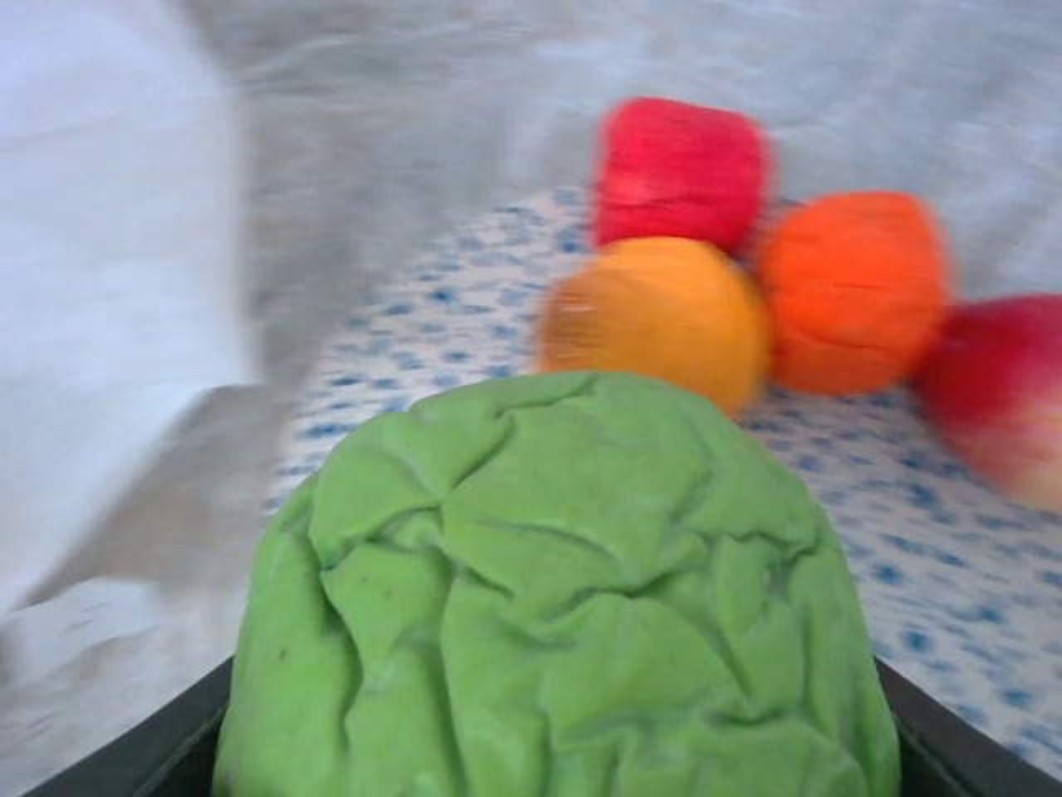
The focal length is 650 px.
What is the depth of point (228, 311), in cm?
15.9
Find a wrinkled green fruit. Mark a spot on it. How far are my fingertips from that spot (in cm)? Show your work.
Where the fingertips would meet: at (551, 636), depth ≈ 9.5 cm
Wrinkled green fruit: at (556, 581), depth ≈ 6.5 cm
Forward = object depth - fingertip depth = 6.5 - 9.5 = -3.0 cm
Right of the fingertips ≈ 0.0 cm
Down from the fingertips ≈ -1.6 cm
Distance = √(forward² + right² + down²) = √((-3.0)² + 0.0² + (-1.6)²) = 3.4 cm
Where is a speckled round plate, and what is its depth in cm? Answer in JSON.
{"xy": [946, 581], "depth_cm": 19.2}
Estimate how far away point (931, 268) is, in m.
0.178
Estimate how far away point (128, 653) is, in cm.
21.4
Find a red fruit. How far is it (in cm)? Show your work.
Pixel: (681, 171)
Edges: (600, 169), (771, 183)
Size in pixels = √((771 - 600)² + (183 - 169)²) = 172 px
Actual size ≈ 5.4 cm
Distance = focal length · actual size / size in pixels = 650 · 5.4 / 172 = 20.4 cm
